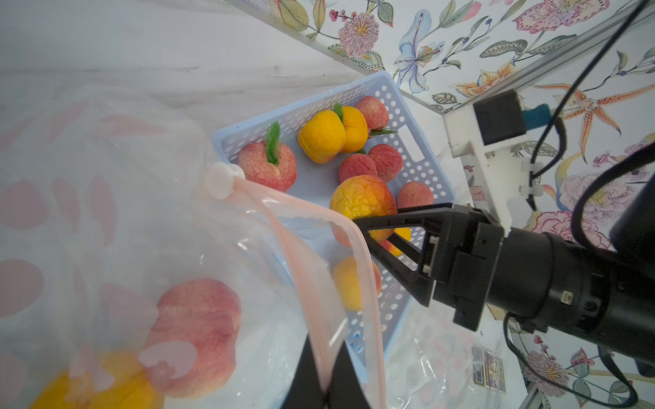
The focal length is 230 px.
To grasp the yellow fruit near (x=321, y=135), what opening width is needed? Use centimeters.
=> A grasp on the yellow fruit near (x=321, y=135) requires a jaw opening of about 5.9 cm.
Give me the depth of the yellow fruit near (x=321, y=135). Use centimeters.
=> In camera coordinates, the yellow fruit near (x=321, y=135) has a depth of 28.8 cm.
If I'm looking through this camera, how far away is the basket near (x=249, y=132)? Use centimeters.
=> The distance between the lens and the basket near (x=249, y=132) is 21.4 cm.
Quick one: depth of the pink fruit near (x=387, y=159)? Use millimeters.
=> The pink fruit near (x=387, y=159) lies at roughly 361 mm from the camera.
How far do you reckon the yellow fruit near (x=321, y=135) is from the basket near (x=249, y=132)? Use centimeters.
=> The direct distance between the yellow fruit near (x=321, y=135) and the basket near (x=249, y=132) works out to 10.1 cm.
